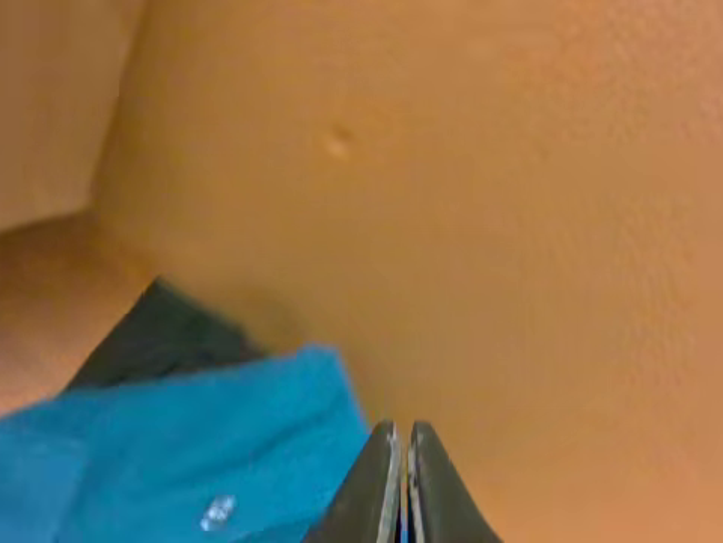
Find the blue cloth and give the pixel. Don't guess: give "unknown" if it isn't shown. (152, 462)
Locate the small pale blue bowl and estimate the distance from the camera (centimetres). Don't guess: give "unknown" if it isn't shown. unknown
